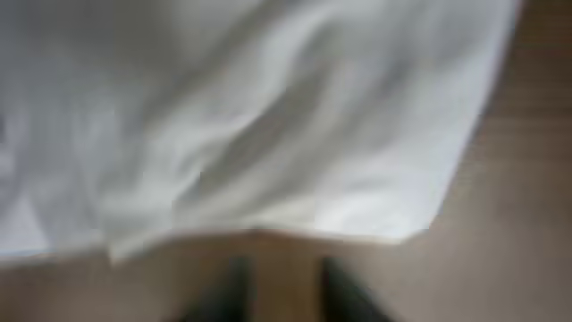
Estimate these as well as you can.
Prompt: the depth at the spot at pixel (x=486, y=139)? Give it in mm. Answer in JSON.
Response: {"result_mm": 163}

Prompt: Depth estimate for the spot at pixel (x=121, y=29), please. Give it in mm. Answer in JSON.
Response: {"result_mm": 139}

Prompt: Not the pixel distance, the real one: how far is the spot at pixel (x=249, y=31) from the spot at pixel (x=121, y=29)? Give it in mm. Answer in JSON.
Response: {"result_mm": 63}

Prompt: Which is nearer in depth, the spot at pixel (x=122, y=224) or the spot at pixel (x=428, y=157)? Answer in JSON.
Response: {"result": "spot at pixel (x=428, y=157)"}

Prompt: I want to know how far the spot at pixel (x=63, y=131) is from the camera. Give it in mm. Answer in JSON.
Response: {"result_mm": 165}

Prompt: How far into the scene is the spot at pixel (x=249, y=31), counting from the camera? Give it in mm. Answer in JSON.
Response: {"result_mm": 139}

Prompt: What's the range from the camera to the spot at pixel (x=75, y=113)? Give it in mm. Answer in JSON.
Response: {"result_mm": 160}

